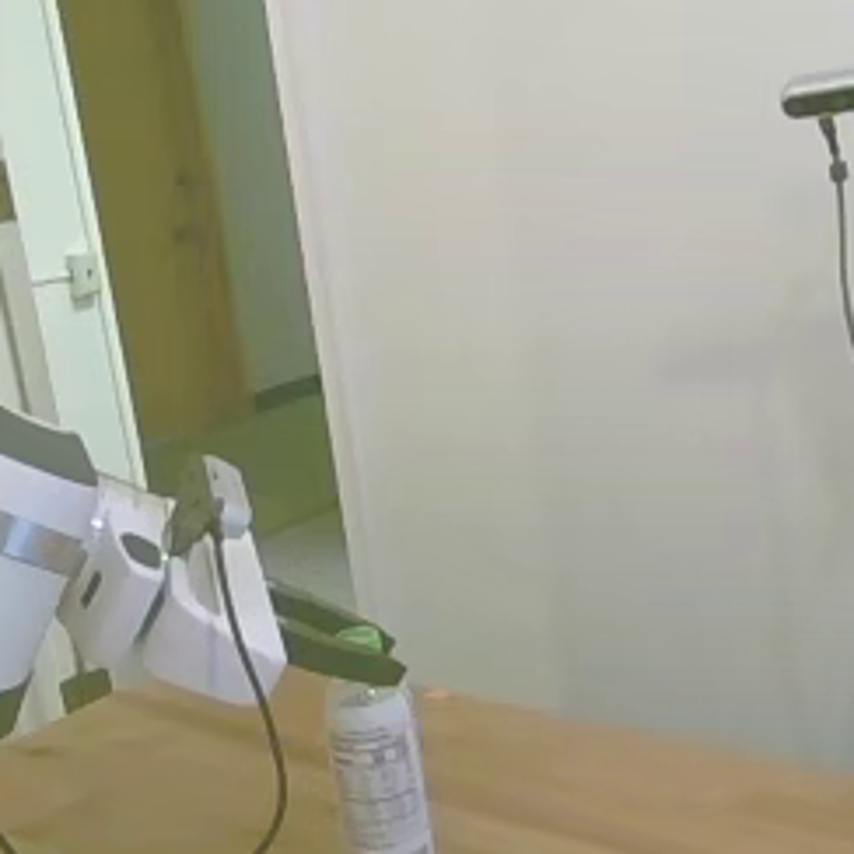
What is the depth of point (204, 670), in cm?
75.3
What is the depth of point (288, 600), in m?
0.872
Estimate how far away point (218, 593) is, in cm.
80.4
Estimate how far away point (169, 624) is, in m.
0.748
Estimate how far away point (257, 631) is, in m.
0.779
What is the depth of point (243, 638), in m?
0.754
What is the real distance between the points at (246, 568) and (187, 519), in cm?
6.4
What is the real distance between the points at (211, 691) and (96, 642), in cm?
6.9
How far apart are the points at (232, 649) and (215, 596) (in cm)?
5.5
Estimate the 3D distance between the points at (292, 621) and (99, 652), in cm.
13.1
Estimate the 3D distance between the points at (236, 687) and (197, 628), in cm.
4.1
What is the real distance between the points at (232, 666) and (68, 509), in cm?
13.1
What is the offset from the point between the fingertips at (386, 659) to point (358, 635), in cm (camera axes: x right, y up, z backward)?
-1.8, 1.6, -0.3
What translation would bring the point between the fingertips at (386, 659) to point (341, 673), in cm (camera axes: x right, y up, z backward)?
-2.7, -0.5, 3.3
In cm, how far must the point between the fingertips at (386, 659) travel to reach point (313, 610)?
5.8
